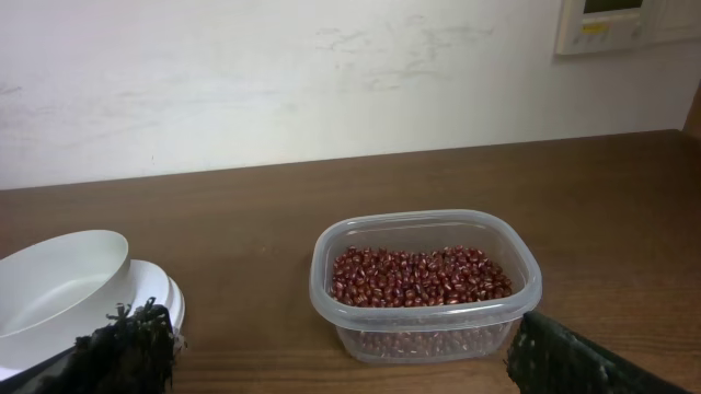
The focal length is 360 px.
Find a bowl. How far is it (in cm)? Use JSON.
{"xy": [424, 334], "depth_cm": 23.7}
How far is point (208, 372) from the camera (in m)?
0.28
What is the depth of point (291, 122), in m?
0.60
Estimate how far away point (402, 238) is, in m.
0.32
